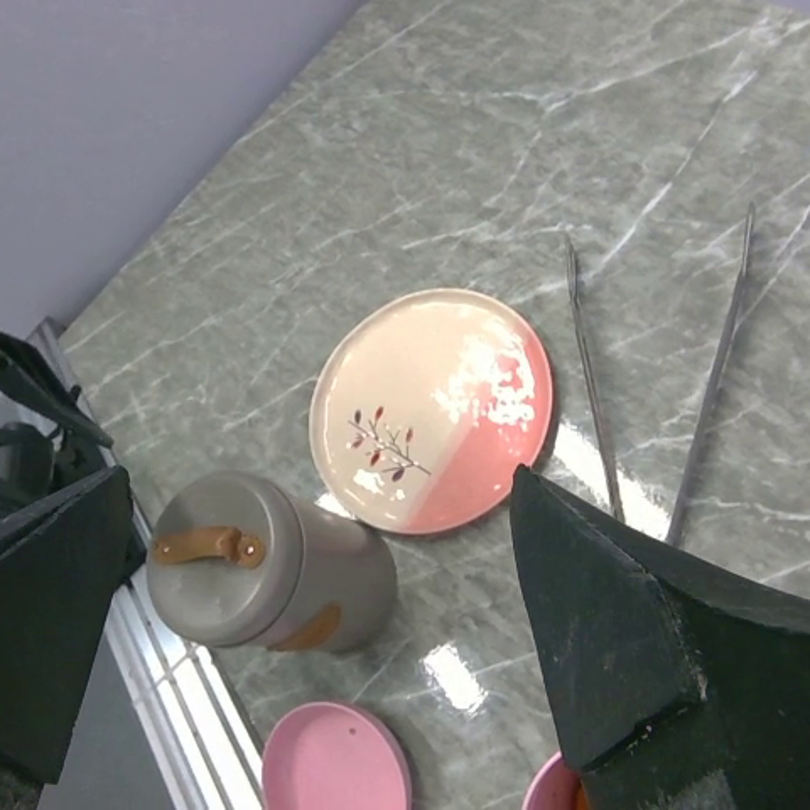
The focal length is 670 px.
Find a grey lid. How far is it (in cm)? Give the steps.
Position in the image: (216, 603)
Edge pixels: (208, 644), (242, 473)
Size in pixels = sqrt((242 - 208)^2 + (644 - 473)^2) = 174 px
True size: about 10.2 cm
Distance = focal length * true size / size in pixels = 670 * 10.2 / 174 = 39.3 cm
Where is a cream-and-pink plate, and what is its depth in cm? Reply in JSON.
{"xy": [434, 395], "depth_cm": 54.5}
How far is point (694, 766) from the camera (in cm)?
7.2
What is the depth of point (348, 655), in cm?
51.0
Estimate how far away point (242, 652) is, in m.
0.557
